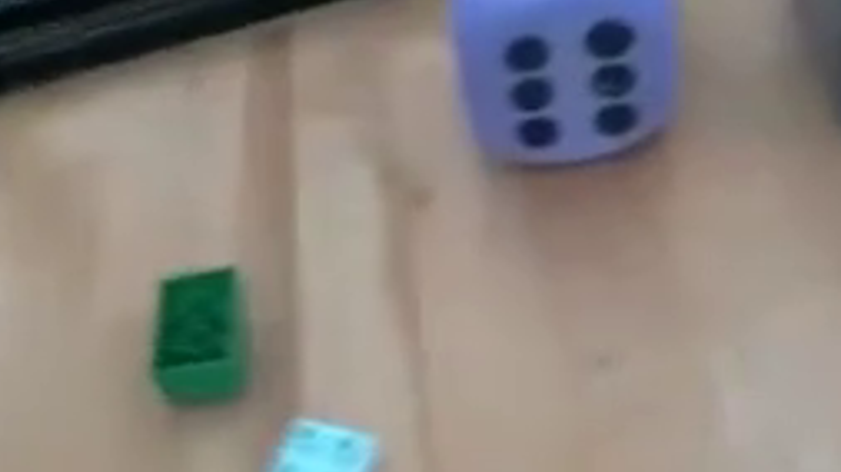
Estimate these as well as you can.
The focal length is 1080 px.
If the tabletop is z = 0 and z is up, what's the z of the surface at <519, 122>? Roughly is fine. About 3 cm.
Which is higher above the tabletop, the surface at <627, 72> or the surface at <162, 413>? The surface at <627, 72>.
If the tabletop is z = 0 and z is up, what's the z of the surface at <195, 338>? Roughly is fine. About 2 cm.
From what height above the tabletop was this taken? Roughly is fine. About 31 cm.
